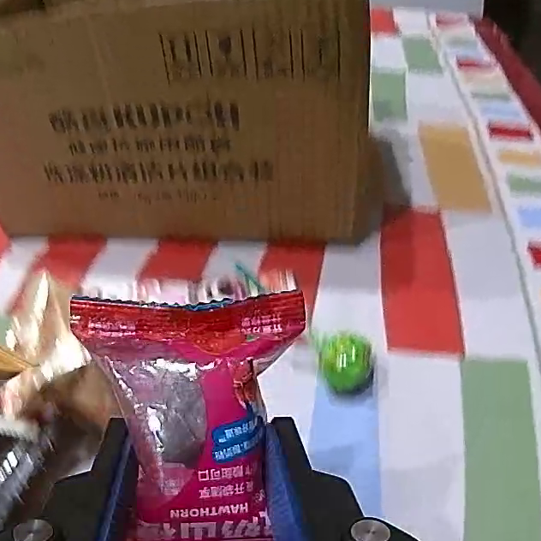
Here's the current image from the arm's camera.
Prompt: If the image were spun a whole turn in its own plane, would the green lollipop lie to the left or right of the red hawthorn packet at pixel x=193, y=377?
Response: right

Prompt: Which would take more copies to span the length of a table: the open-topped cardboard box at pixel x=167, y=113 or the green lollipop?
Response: the green lollipop

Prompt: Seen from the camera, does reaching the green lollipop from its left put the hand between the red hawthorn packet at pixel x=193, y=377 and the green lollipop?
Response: yes

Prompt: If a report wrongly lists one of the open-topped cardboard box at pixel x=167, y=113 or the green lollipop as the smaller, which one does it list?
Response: the open-topped cardboard box

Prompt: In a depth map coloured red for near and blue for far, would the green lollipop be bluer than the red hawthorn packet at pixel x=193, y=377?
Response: yes

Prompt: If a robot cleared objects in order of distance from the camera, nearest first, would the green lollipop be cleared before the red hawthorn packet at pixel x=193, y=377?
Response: no

